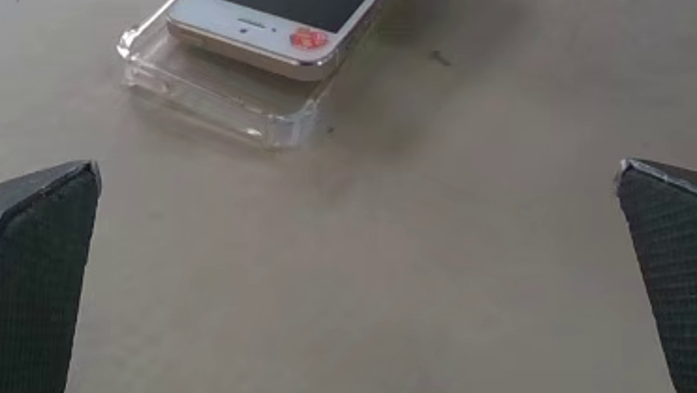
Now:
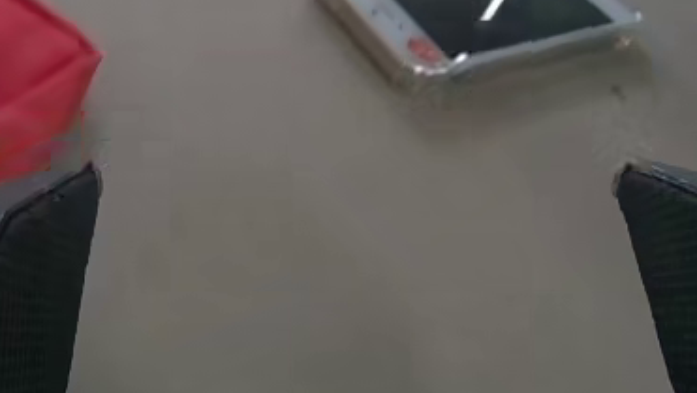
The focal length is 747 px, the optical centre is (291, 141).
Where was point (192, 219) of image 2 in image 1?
hidden
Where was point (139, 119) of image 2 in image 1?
out of view
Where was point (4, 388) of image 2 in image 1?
on the gripper
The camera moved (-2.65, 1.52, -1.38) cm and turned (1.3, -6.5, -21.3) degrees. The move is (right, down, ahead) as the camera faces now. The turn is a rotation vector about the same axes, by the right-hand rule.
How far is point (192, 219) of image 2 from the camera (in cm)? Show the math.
Match in image 1: hidden, so can't triangulate
Depth by eye ≈ 16.3 cm
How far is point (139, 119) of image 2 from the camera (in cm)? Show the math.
Match in image 1: out of view, so can't triangulate
Depth by eye ≈ 17.9 cm
